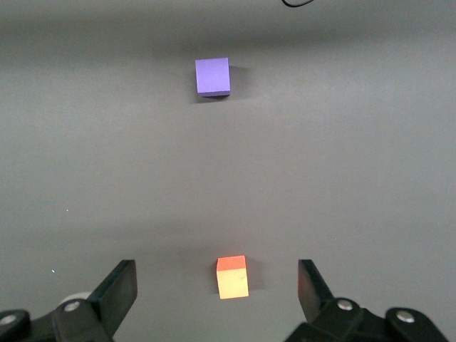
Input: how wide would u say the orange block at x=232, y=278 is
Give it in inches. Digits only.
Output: 2.5
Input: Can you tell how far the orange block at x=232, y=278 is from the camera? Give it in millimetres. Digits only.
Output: 566
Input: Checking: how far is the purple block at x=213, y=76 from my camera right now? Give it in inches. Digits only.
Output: 20.1
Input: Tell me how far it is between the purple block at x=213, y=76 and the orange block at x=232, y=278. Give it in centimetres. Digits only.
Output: 40.3
